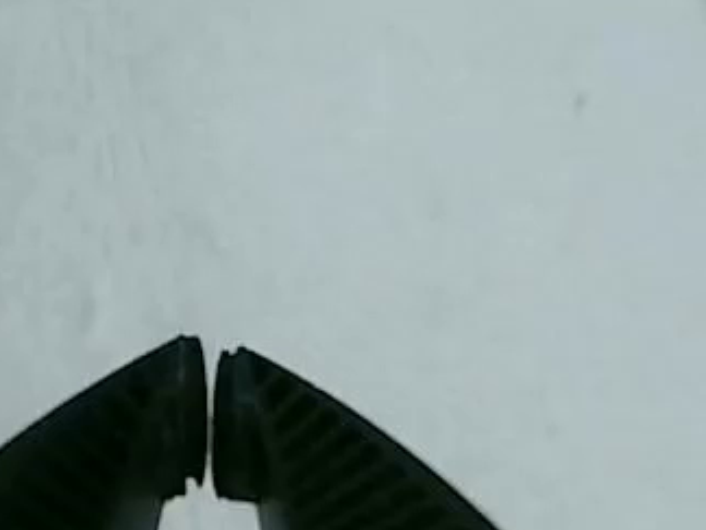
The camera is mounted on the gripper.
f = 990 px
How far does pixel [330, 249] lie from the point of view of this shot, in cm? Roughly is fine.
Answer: 29 centimeters from the camera.
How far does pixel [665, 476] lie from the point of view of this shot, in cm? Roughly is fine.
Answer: 29 centimeters from the camera.
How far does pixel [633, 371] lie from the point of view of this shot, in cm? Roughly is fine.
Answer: 30 centimeters from the camera.
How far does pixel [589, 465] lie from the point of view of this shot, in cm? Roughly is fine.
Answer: 28 centimeters from the camera.
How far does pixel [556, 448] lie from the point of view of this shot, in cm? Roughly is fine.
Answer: 28 centimeters from the camera.
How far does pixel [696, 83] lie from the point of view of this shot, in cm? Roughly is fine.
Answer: 33 centimeters from the camera.
